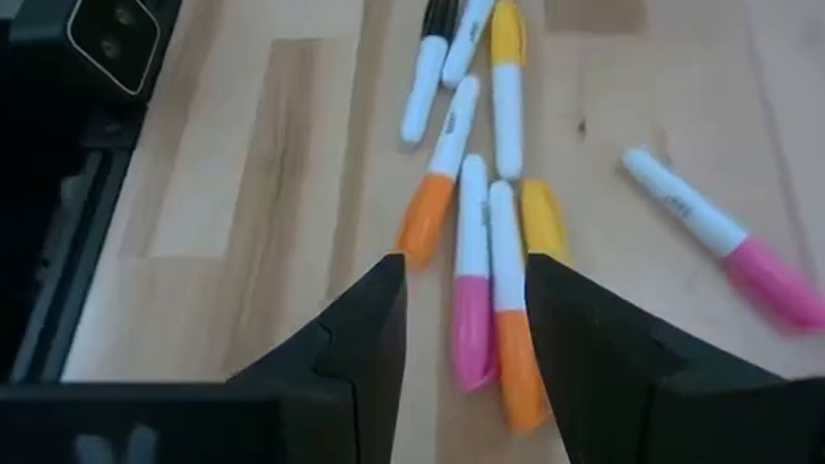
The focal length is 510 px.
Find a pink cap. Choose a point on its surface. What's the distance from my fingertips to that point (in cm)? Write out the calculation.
Where the fingertips would meet: at (466, 270), depth ≈ 10.9 cm
Pink cap: at (778, 288), depth ≈ 17.1 cm
Ahead = object depth - fingertip depth = 17.1 - 10.9 = 6.2 cm
Right of the fingertips ≈ 11.2 cm
Down from the fingertips ≈ 1.7 cm
Total distance = √(ahead² + right² + down²) = √(6.2² + 11.2² + 1.7²) = 12.9 cm
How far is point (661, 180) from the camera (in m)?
0.192
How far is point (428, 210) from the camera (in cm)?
19.5
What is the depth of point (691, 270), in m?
0.186
